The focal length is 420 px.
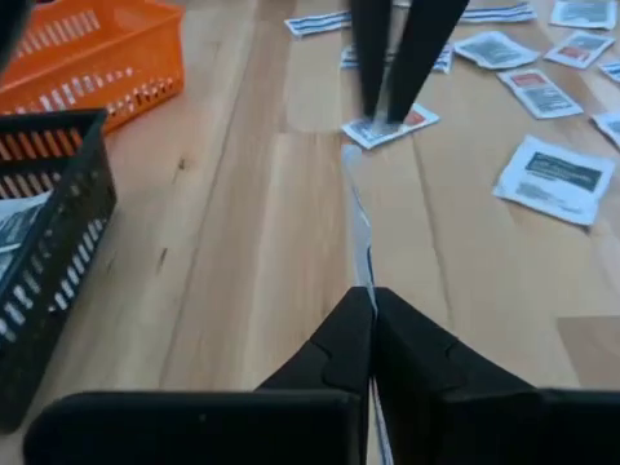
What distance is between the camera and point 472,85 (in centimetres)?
30.4

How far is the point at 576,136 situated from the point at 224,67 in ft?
0.901

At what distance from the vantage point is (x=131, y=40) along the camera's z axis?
0.913 ft

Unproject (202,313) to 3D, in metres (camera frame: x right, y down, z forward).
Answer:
(-0.049, 0.037, 0.194)

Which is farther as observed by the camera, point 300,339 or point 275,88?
point 275,88

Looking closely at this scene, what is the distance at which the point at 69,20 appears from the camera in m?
0.342

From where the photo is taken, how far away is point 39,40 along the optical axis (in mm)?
331

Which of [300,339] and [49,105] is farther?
[49,105]

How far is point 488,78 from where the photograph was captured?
12.21 inches

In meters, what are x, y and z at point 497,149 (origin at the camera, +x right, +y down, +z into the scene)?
(0.116, -0.051, 0.252)

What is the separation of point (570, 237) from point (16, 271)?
23.9cm

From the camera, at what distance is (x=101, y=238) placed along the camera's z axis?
0.756 ft

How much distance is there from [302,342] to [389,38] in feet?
0.401

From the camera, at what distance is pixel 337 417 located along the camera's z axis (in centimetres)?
3.5

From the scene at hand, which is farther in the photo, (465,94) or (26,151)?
(465,94)

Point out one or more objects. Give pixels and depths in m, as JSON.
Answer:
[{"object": "strip", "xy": [359, 246], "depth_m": 0.205}]

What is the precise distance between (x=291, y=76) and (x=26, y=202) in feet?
0.671

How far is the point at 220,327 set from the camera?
0.189 metres
